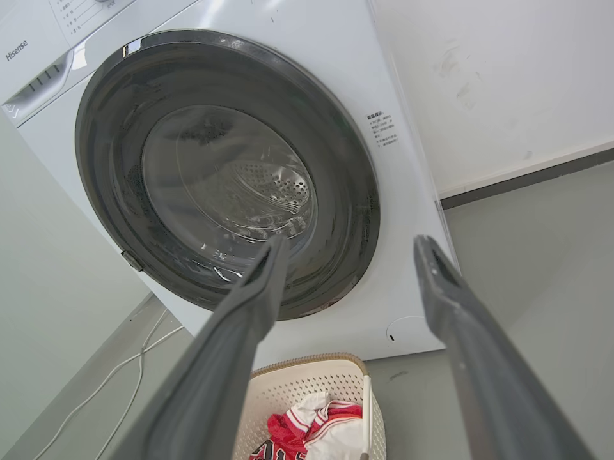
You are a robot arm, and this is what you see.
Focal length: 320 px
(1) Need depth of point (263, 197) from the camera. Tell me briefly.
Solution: It's roughly 564 millimetres from the lens.
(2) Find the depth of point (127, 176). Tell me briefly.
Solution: Roughly 554 millimetres.
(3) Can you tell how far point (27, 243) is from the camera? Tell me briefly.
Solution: That's 1190 millimetres.
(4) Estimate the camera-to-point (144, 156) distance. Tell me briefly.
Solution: Approximately 549 millimetres.
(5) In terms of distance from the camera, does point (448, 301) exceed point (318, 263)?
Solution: No
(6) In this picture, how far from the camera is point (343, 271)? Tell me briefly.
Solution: 517 millimetres.
